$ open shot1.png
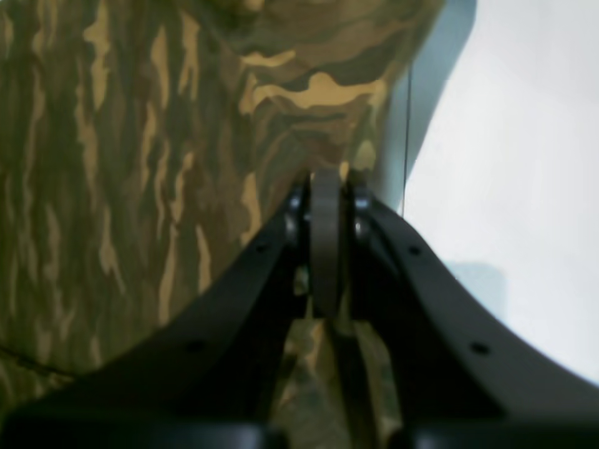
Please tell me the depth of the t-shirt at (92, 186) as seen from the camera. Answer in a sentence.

From the lens, the t-shirt at (92, 186) is about 27.7cm away.

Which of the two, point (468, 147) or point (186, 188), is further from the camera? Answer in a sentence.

Given point (468, 147) and point (186, 188), the farther one from the lens is point (186, 188).

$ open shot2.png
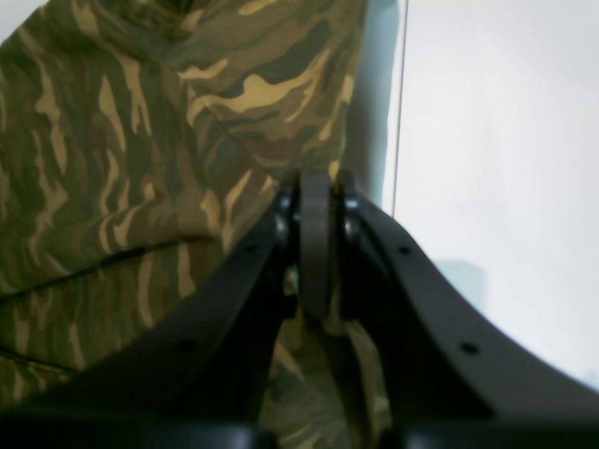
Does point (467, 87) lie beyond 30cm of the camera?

no

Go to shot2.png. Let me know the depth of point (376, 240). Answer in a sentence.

Along the camera's viewing axis, point (376, 240) is 8.6cm out.

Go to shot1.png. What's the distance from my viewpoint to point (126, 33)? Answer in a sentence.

Point (126, 33) is at a depth of 24.7cm.

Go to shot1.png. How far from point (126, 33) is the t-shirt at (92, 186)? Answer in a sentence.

The actual distance between the t-shirt at (92, 186) and point (126, 33) is close to 11.3cm.

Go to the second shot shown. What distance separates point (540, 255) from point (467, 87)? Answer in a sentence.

As the crow flies, point (540, 255) to point (467, 87) is 8.9cm.

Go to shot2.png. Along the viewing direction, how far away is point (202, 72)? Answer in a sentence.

The distance between the lens and point (202, 72) is 19.8cm.

